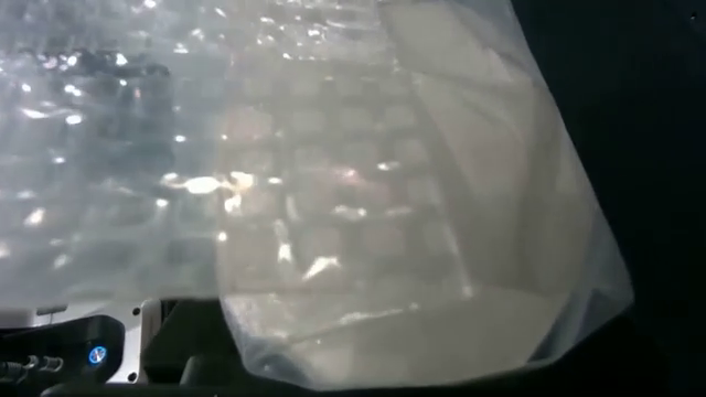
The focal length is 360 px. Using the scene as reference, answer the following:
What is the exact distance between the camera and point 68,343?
1.139 feet

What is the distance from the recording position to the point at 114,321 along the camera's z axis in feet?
1.162

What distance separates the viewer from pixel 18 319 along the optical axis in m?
0.347

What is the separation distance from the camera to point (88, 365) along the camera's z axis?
1.143 feet

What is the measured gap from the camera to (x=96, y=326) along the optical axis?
352mm
